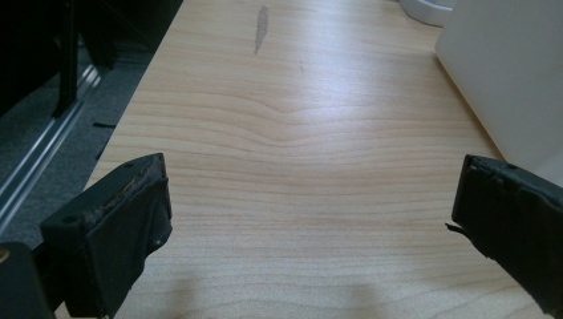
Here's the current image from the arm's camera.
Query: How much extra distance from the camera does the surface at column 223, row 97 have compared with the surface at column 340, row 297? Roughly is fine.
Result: 78mm
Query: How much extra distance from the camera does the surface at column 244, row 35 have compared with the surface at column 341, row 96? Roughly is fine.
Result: 40mm
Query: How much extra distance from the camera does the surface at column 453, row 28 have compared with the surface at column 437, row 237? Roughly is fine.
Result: 100mm
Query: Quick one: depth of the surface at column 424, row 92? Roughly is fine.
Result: 251mm
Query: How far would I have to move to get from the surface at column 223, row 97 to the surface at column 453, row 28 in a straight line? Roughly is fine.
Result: 214mm
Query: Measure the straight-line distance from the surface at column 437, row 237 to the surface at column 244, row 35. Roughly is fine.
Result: 228mm
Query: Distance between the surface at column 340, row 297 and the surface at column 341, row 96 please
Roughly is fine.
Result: 152mm
